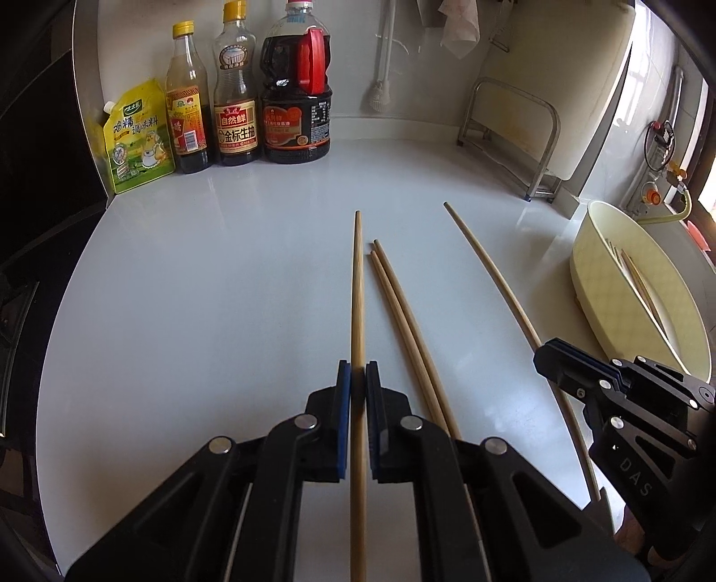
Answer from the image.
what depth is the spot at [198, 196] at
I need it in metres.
0.295 m
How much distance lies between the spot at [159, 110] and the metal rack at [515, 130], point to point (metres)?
0.584 m
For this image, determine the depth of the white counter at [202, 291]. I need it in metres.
0.206 m
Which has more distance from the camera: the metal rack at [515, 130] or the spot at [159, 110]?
the metal rack at [515, 130]
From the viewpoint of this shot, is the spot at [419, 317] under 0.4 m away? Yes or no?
yes
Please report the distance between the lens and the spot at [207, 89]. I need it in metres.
0.257 m
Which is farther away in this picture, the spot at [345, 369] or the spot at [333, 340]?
the spot at [333, 340]
